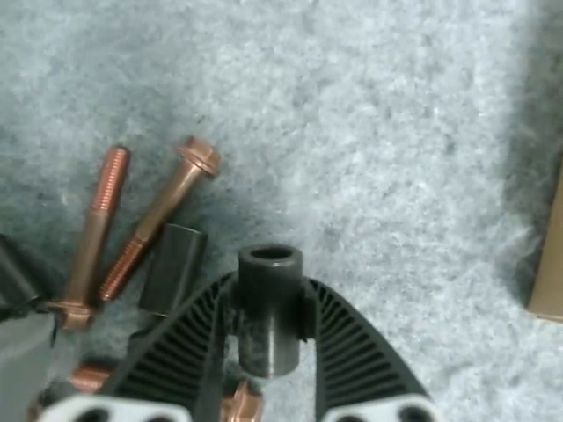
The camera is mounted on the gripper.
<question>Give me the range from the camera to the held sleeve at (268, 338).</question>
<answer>4.4 in</answer>
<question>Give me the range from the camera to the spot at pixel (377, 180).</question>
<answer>6.3 in</answer>
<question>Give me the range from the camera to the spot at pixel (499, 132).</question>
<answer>6.4 in</answer>
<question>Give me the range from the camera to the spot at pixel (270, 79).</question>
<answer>6.7 in</answer>
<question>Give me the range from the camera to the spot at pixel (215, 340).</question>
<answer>3.8 in</answer>
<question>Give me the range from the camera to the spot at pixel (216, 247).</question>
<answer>6.2 in</answer>
